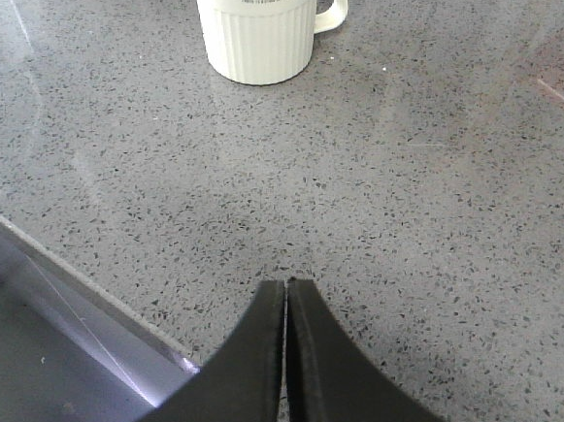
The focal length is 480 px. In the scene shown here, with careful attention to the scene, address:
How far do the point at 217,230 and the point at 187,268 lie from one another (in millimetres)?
27

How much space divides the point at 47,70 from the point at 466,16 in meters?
0.318

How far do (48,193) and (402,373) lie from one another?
8.36 inches

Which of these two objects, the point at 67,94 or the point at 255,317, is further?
the point at 67,94

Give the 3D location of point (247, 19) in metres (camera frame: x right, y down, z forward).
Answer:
(-0.021, -0.114, 0.283)

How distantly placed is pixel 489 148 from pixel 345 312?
14.6cm

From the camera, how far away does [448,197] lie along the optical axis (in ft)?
0.893

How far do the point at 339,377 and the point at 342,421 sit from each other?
0.041 ft

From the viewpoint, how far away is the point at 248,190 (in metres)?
0.274

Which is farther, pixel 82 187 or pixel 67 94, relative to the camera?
pixel 67 94

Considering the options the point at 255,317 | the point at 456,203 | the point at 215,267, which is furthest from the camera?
the point at 456,203

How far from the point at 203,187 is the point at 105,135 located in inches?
3.07

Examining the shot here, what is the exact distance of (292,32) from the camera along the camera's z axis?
0.970 feet

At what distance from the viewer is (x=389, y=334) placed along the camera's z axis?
0.735ft

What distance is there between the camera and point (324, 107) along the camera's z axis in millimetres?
315

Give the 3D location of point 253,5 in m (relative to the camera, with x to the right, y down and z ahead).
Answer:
(-0.016, -0.119, 0.274)

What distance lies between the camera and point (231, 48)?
30.4 centimetres

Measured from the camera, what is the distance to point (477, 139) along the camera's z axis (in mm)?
299

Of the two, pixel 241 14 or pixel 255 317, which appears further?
pixel 241 14

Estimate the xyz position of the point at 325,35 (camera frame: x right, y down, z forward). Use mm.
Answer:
(33, -133, 361)

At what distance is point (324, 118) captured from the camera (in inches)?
12.17

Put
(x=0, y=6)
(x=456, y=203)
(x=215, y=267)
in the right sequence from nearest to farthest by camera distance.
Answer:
1. (x=215, y=267)
2. (x=456, y=203)
3. (x=0, y=6)

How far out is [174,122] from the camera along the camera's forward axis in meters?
0.307
